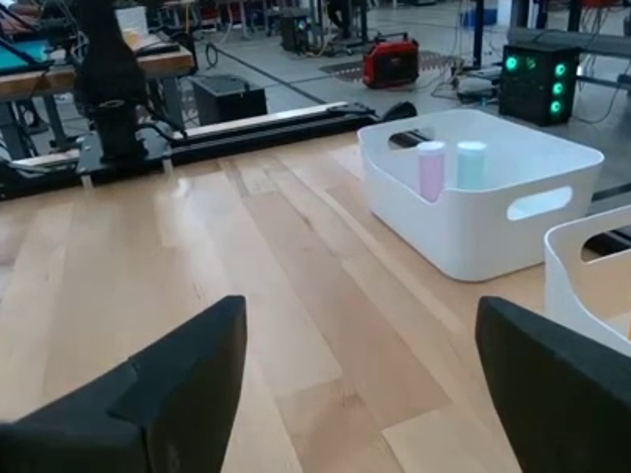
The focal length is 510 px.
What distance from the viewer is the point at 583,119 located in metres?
2.938

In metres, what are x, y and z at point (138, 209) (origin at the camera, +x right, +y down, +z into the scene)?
(-0.208, -0.032, 0.596)

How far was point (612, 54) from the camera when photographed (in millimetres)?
2605

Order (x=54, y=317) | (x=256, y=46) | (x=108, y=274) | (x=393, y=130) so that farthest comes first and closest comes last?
1. (x=256, y=46)
2. (x=393, y=130)
3. (x=108, y=274)
4. (x=54, y=317)

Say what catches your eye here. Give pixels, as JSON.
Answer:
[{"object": "white bin", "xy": [481, 191]}]

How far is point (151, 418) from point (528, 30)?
337.1 centimetres

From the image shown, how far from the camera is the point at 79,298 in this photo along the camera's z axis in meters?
0.430

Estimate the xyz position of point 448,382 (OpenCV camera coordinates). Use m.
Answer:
(0.081, 0.089, 0.308)

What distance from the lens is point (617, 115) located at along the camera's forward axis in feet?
9.745

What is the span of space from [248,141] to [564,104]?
2.670 m

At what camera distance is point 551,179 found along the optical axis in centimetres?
37.0

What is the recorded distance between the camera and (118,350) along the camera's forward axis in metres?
0.363

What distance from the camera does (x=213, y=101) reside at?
204.4 cm

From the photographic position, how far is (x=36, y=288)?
0.449 meters

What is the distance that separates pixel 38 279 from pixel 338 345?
296 mm

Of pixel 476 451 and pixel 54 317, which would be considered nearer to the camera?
pixel 476 451

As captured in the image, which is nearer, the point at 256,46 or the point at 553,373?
the point at 553,373

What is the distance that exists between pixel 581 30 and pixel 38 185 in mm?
3231
